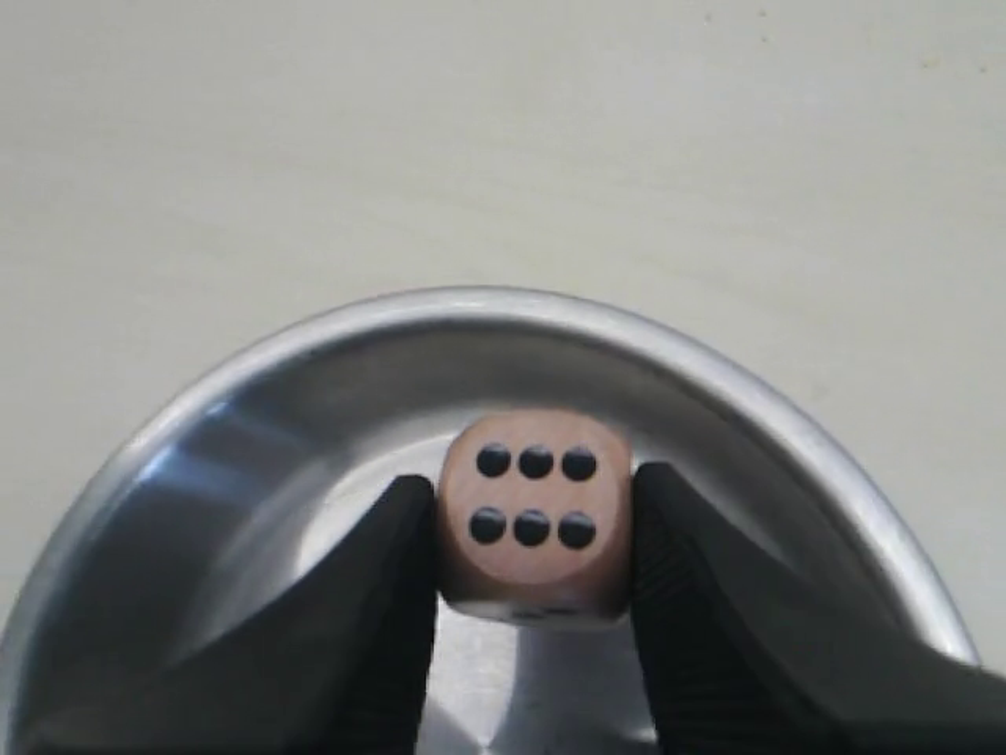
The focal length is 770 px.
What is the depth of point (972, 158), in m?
0.194
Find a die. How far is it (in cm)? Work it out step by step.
Pixel: (536, 480)
Opposite edges: (437, 519), (629, 519)
Apparent span = 629 - 437 = 192 px
Physical span ≈ 2.5 cm
Distance from the camera = focal length × physical span / apparent span = 770 × 2.5 / 192 = 10.0 cm
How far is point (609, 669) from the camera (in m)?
0.064
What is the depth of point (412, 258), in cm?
21.3
